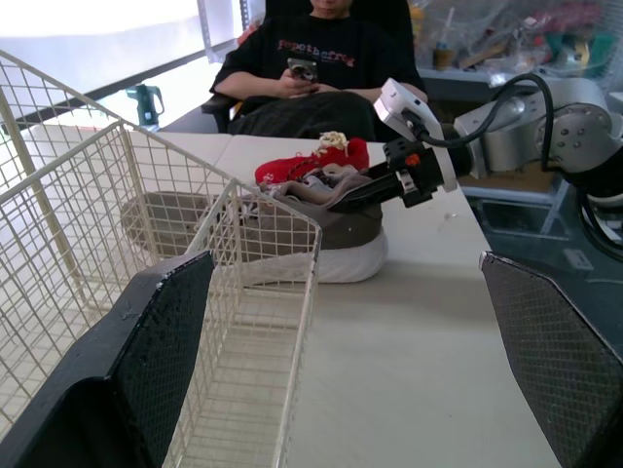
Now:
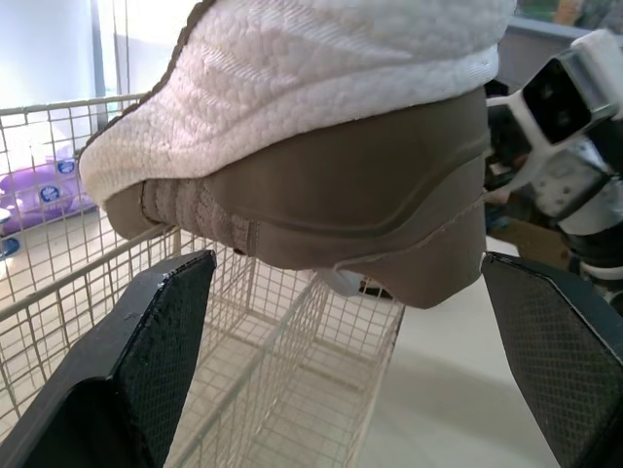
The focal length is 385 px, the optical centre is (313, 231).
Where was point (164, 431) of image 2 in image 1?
on the gripper
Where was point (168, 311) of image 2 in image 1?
on the gripper
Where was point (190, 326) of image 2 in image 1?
on the gripper
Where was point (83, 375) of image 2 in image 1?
on the gripper
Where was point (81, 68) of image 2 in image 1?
out of view
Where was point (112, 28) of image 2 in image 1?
out of view
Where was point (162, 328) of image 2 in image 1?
on the gripper
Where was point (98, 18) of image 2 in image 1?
out of view
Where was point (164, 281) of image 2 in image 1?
on the gripper
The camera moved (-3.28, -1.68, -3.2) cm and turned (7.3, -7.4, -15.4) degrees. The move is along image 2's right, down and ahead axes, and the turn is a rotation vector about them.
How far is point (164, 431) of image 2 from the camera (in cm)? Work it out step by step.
In image 1: it moves with the camera, so can't triangulate
Depth by eye ≈ 7.0 cm
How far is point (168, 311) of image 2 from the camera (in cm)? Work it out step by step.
In image 1: it moves with the camera, so can't triangulate
Depth by eye ≈ 7.3 cm
